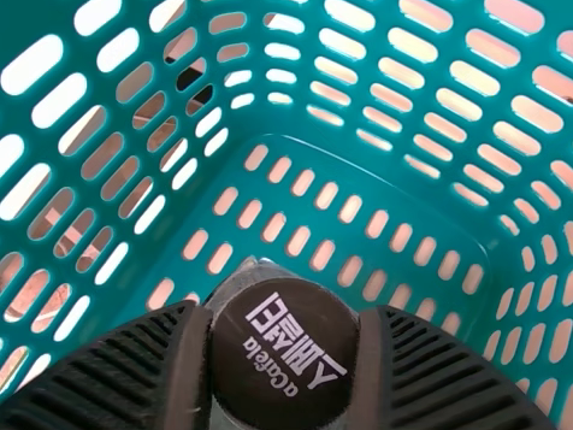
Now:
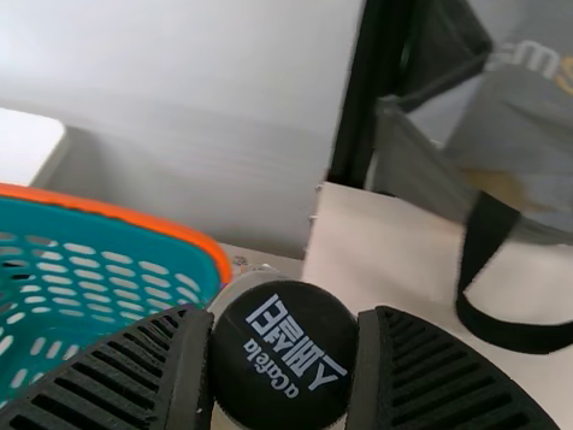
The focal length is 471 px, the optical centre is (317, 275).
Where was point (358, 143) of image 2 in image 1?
out of view
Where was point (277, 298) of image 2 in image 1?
moved
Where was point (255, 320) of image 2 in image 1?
moved
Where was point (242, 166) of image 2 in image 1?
out of view
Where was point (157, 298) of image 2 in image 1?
[523, 124]
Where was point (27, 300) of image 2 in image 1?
[268, 74]
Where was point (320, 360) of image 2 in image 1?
moved
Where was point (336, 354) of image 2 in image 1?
moved
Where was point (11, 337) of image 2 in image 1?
[227, 132]
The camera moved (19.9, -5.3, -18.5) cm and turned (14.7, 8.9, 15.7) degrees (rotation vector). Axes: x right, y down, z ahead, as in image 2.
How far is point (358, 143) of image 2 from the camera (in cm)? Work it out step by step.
Match in image 1: out of view, so can't triangulate
Estimated depth ~ 43.6 cm
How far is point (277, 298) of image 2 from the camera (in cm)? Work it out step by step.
Match in image 1: it moved, so can't triangulate
Estimated depth ~ 11.6 cm
